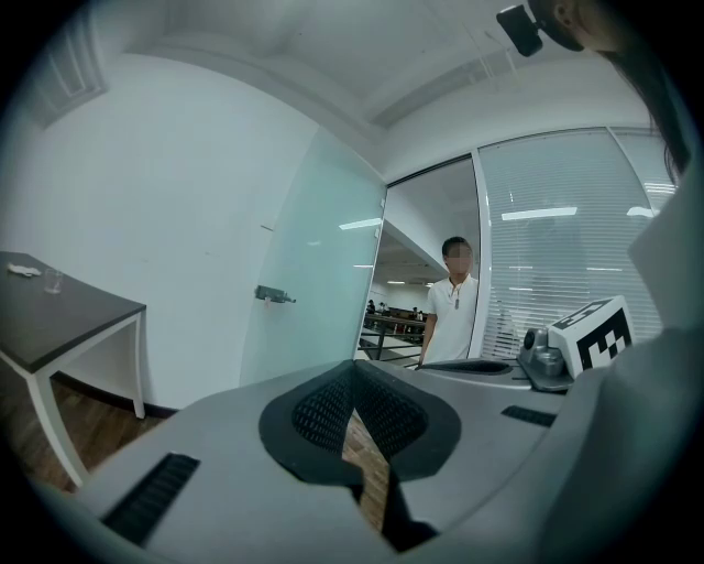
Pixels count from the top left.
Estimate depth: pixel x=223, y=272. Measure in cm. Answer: 92.6
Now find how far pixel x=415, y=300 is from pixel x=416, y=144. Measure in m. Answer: 3.590
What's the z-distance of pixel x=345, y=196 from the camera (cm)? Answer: 143.5
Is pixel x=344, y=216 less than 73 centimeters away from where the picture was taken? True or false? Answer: False
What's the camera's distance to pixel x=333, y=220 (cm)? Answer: 136.6
